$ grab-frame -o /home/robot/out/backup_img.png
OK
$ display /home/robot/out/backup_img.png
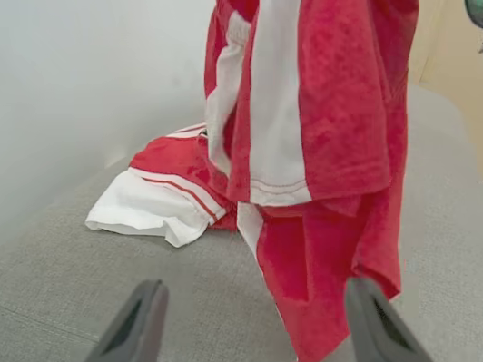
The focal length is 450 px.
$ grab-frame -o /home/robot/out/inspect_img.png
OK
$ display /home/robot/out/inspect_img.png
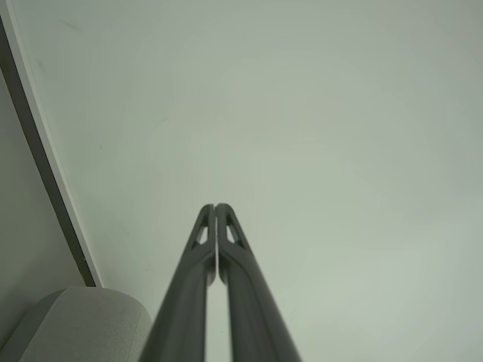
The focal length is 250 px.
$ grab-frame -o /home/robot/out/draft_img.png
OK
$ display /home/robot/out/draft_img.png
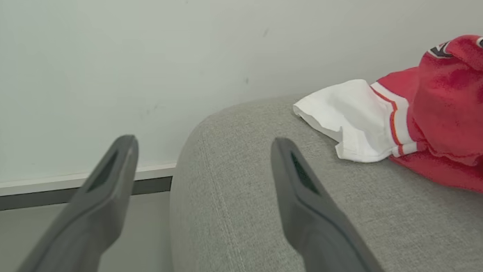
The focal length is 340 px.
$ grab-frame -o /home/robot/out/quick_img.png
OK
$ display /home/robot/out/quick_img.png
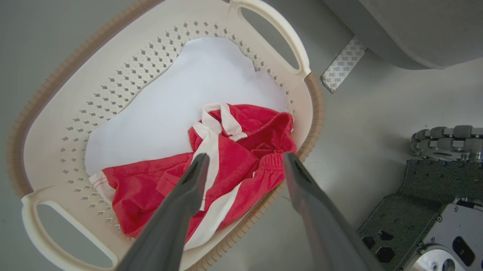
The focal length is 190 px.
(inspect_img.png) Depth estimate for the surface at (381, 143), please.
~0.693m
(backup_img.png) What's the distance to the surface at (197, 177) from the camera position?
~0.466m
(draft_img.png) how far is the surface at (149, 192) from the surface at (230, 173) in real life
~0.487m
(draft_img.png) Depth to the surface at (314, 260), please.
~0.079m
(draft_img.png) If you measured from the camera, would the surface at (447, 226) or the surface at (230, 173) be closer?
the surface at (447, 226)
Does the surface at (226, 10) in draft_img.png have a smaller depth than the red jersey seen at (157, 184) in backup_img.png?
nope
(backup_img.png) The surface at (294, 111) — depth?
~0.260m
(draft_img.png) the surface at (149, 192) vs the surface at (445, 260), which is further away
the surface at (149, 192)
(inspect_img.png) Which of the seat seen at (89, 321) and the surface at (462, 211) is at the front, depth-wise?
the seat seen at (89, 321)
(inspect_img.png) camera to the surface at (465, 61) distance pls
~0.609m
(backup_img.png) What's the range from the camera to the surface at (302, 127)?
~0.262m
